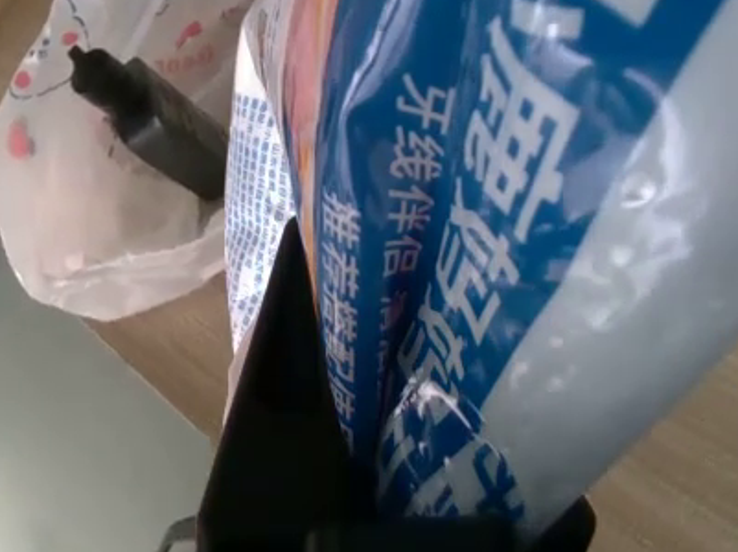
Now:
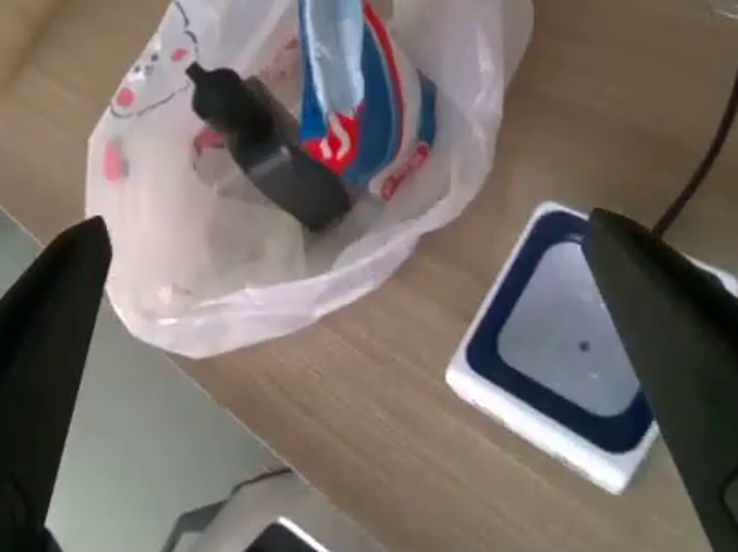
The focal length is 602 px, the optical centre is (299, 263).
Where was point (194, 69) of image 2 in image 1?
[74, 49]
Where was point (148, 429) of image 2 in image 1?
[127, 422]
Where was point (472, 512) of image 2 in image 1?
hidden
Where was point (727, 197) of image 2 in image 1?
hidden
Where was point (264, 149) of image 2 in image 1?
[141, 122]
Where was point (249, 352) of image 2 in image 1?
[152, 316]
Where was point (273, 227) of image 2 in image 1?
[176, 201]
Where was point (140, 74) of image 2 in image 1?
[34, 58]
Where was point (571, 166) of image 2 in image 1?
hidden
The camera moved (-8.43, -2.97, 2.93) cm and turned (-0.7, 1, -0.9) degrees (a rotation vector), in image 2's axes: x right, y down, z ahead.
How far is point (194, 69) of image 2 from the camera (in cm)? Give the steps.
Same point in image 1: (74, 49)
Lens distortion: small
Without the rotation = (74, 49) rotated by (0.7, -1, 0.9) degrees = (64, 36)
Shift in x = 64 - 194 = -130 px
Pixels from centre = 64 - 299 = -235 px
Depth = (focal length · move right - pixels from centre · move ahead) / shift = (602 · (-8.43) - (-235) · 2.93) / (-130) = (-5074.86 - (-688.55)) / (-130) = -4386.31 / (-130) = 33.7 cm
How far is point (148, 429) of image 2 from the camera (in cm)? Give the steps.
Same point in image 1: (127, 422)
Lens distortion: small
Without the rotation = (127, 422) rotated by (0.7, -1, 0.9) degrees = (114, 412)
Shift in x = 114 - 148 = -34 px
Pixels from centre = 114 - 299 = -185 px
Depth = (focal length · move right - pixels from centre · move ahead) / shift = (602 · (-8.43) - (-185) · 2.93) / (-34) = (-5074.86 - (-542.05)) / (-34) = -4532.81 / (-34) = 133.3 cm
